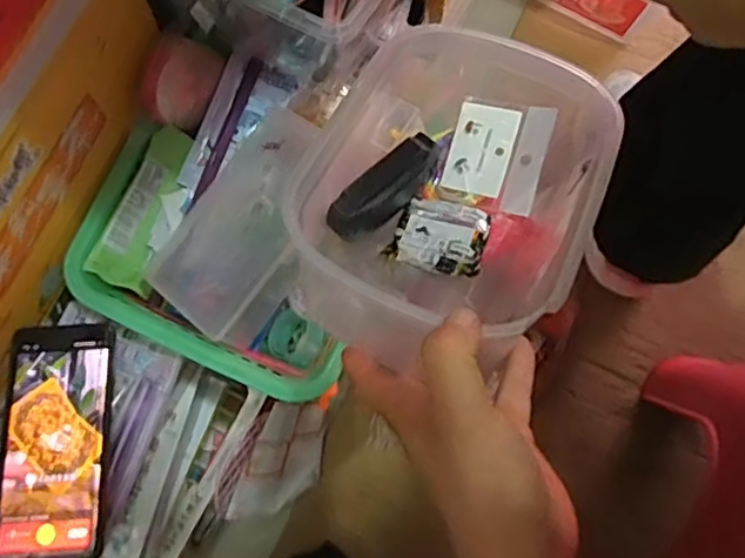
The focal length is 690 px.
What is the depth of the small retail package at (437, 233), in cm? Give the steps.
Opposite edges: (397, 223), (485, 250)
Actual span ≈ 5.8 cm
Span in the image = √((485 − 397)² + (250 − 223)²) = 92 px
Distance from the camera = focal length × actual span / span in the image = 690 × 5.8 / 92 = 43.5 cm
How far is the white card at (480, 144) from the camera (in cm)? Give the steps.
Opposite edges: (495, 106), (470, 198)
Actual span ≈ 6.4 cm
Span in the image = √((495 − 470)² + (198 − 106)²) = 95 px
Distance from the camera = focal length × actual span / span in the image = 690 × 6.4 / 95 = 46.5 cm
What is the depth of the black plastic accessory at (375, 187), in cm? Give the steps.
Opposite edges: (333, 232), (438, 144)
Actual span ≈ 8.7 cm
Span in the image = √((438 − 333)² + (232 − 144)²) = 137 px
Distance from the camera = focal length × actual span / span in the image = 690 × 8.7 / 137 = 43.8 cm
